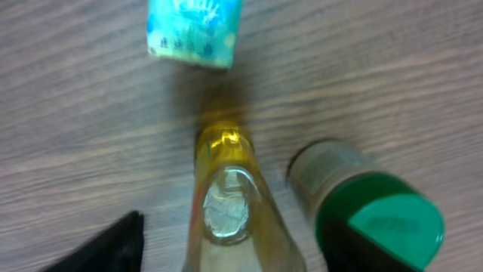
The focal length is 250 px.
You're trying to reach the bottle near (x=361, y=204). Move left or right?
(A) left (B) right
B
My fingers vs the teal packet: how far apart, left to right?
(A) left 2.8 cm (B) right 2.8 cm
A
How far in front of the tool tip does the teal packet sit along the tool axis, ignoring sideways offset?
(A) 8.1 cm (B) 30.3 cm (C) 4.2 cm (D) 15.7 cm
A
